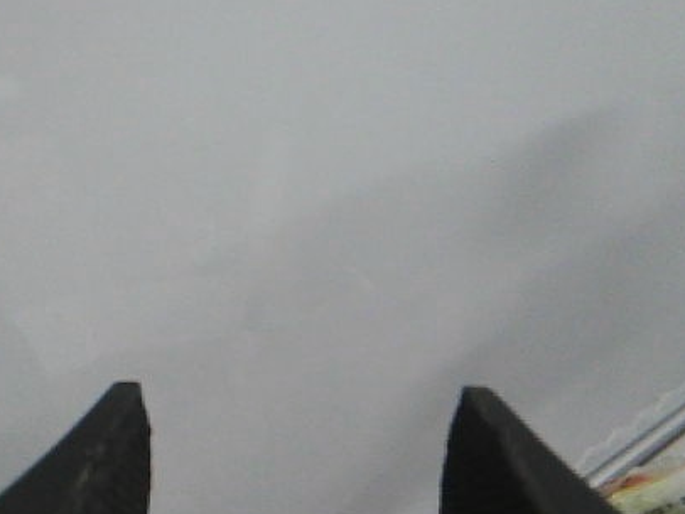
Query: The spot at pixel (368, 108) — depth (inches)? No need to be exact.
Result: 9 in
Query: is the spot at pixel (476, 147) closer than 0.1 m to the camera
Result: No
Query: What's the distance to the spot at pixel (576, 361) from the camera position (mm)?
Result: 409 mm
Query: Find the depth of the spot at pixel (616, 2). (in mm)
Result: 309 mm
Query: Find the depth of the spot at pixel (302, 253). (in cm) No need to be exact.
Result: 25 cm
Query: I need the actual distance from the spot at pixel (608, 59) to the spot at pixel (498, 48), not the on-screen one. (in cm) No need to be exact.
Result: 7 cm
